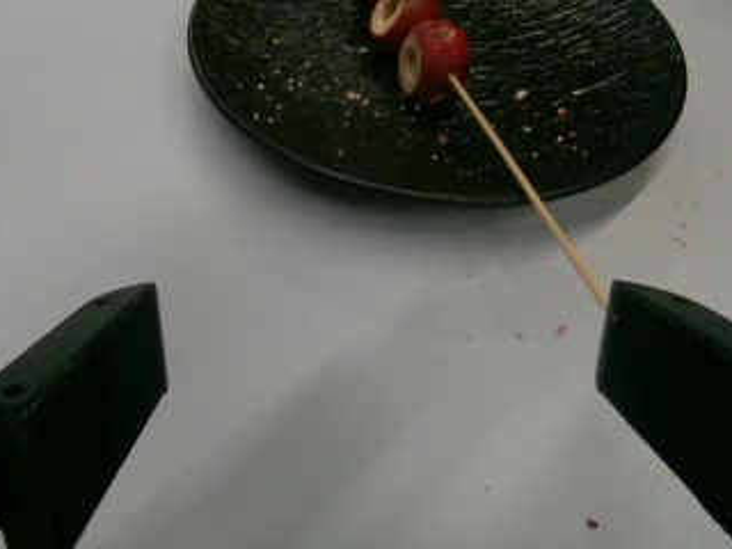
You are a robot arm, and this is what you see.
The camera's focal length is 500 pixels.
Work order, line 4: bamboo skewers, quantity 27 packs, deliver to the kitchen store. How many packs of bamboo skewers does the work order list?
27 packs
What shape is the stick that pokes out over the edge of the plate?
It is long, thin and straight.
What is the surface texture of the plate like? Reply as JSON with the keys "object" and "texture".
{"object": "plate", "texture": "rough and ridged"}
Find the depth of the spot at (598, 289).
167 mm
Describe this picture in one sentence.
A black plate with crumbs and red round pieces on a wooden skewer sits on a white surface, with two dark gripper jaws in the foreground.
